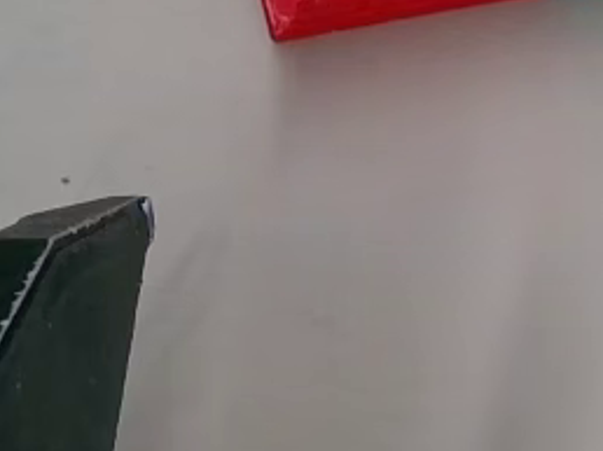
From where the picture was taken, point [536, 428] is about twenty centimetres away.
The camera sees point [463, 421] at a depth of nineteen centimetres.
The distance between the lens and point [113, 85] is nineteen centimetres.
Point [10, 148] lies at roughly eighteen centimetres from the camera.
